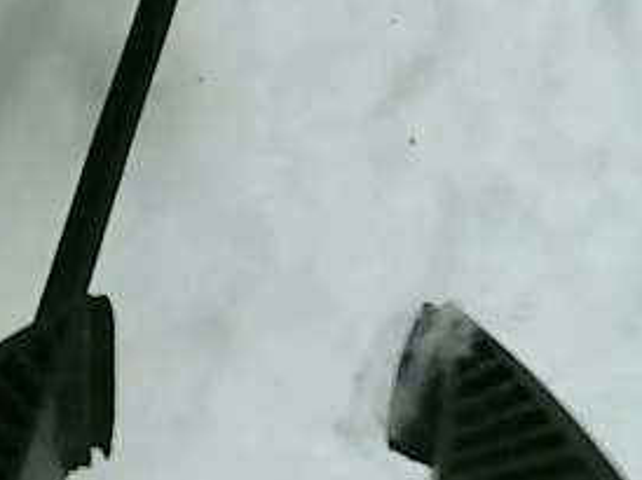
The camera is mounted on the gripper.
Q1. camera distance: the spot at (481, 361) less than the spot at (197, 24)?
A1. Yes.

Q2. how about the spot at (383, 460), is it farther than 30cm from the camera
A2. No.

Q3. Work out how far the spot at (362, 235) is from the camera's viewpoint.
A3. 18.5cm.

